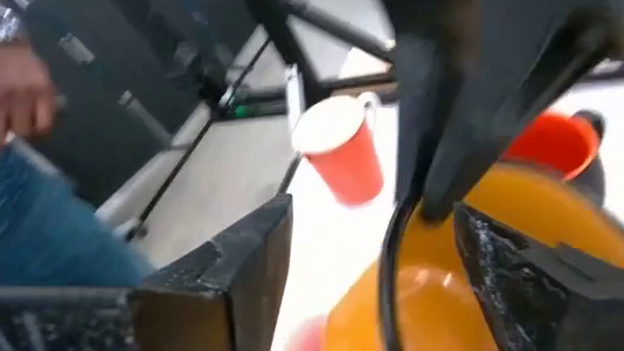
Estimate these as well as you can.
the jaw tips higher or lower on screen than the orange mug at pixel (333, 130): lower
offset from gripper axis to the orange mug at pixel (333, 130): left by 8 millimeters; down by 88 millimeters
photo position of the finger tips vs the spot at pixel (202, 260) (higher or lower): higher
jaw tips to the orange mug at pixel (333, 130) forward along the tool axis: 329 millimeters
